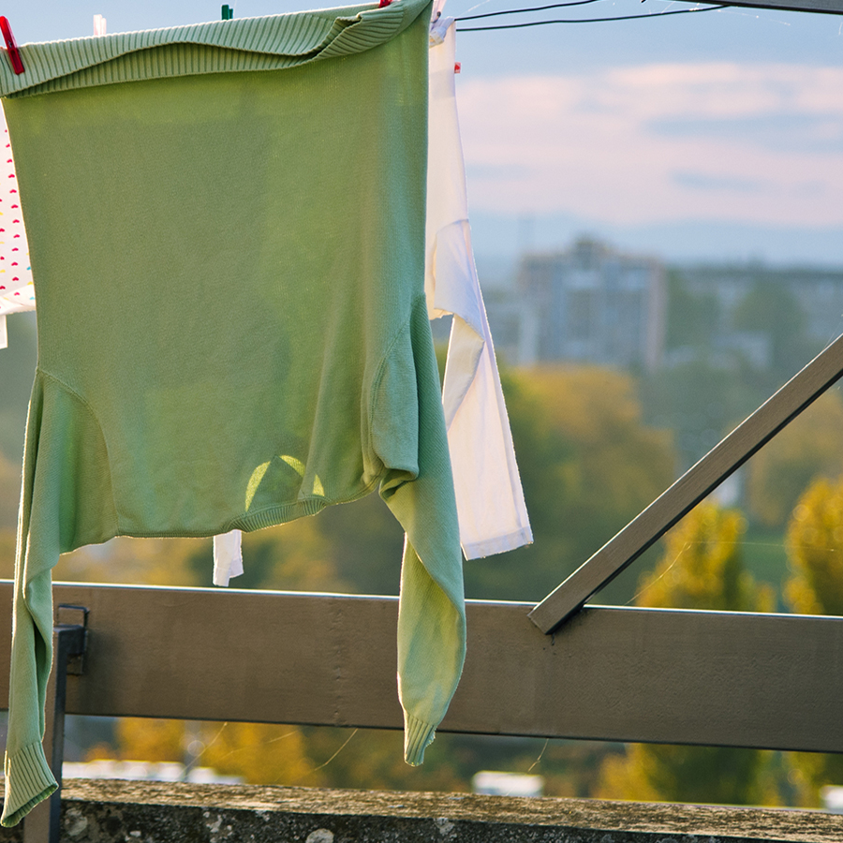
Q1. how far between the white shirt sleeve at [470, 333] and the diagonal metal brace at [737, 448]
Give it in metres. Roughly is fine.
A1. It's about 0.4 meters.

Q2. Let me know the depth of the white shirt sleeve at [470, 333]. Give it in metres. Roughly is fine.
A2. Looks like 1.9 meters.

Q3. What's the real length of the white shirt sleeve at [470, 333], longest dimension in metres? Roughly is fine.
A3. Estimated 0.7 meters.

Q4. So how long's the sweater sleeve at [424, 533] in metres? Roughly is fine.
A4. I'd put the sweater sleeve at [424, 533] at 0.5 meters.

Q5. Pick the nearer of the diagonal metal brace and the sweater sleeve at [424, 533].
A5. The sweater sleeve is closer.

